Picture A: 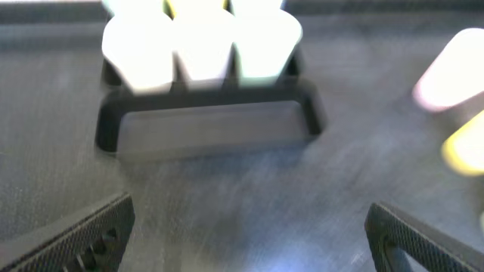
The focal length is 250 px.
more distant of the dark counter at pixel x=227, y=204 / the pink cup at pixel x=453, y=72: The pink cup
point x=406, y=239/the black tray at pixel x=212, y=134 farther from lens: The black tray at pixel x=212, y=134
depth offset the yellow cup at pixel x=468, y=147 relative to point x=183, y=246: 2.5 in
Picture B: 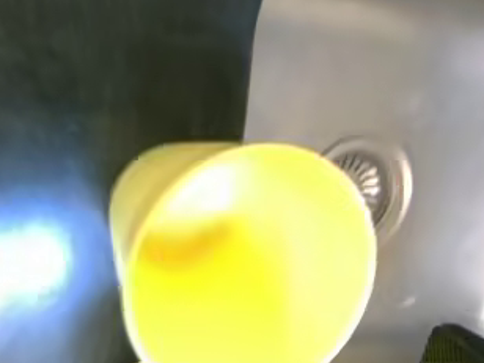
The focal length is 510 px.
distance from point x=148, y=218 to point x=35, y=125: 3.7 in
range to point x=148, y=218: 4.9 in
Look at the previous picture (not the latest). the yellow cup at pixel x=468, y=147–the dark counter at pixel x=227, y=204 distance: 12.8 in
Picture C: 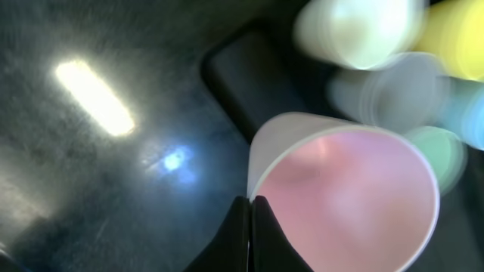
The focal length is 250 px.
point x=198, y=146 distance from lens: 11.2 in
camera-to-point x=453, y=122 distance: 10.0 in
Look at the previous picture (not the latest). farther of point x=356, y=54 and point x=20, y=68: Point x=356, y=54
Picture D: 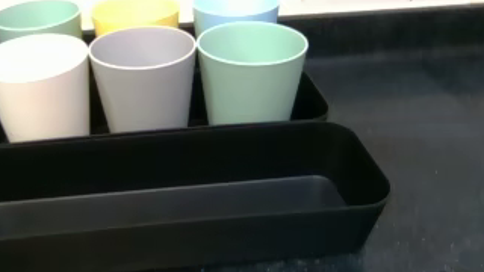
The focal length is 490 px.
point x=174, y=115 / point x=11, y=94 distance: 4.5 in
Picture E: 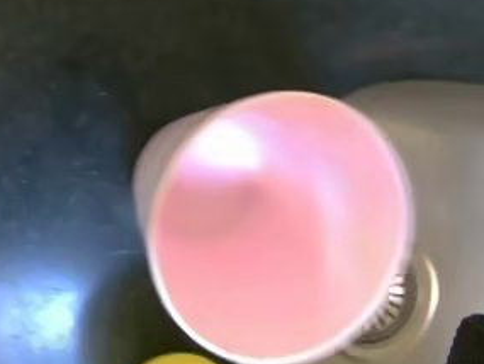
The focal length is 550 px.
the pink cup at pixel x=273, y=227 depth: 8.2 in
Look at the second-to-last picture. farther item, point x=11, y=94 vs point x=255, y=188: Point x=255, y=188
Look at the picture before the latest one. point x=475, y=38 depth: 23.3 in
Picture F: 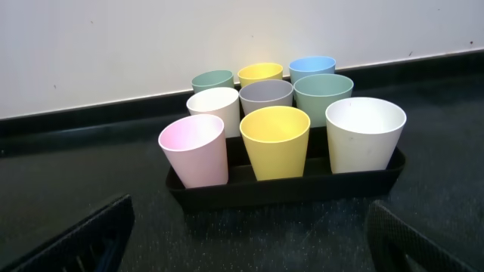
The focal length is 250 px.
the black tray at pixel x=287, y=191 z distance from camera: 10.8 in
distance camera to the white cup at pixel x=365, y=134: 9.3 in
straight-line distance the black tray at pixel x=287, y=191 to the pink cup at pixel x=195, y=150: 4.4 in
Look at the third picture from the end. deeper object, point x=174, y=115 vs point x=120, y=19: Point x=120, y=19
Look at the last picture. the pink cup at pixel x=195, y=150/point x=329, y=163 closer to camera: The pink cup at pixel x=195, y=150
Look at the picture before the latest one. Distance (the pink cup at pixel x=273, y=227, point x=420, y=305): 4.5 in
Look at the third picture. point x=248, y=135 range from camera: 11.4 in
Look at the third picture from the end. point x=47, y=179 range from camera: 12.8 in
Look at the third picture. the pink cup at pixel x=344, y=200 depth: 5.5 in
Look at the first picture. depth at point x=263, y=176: 11.9 in
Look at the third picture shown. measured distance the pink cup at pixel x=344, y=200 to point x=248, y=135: 6.4 in
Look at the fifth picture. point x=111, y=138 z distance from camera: 8.3 in
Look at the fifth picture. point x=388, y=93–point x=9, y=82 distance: 6.3 in
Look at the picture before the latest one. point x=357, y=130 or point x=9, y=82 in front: Point x=357, y=130
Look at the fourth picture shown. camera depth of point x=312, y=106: 15.2 in
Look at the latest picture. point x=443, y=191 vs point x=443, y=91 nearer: Point x=443, y=191
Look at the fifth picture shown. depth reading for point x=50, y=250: 8.3 in
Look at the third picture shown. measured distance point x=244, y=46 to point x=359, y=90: 4.9 in
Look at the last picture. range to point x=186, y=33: 18.6 in
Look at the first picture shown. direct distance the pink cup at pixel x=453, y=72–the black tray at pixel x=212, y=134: 13.2 in
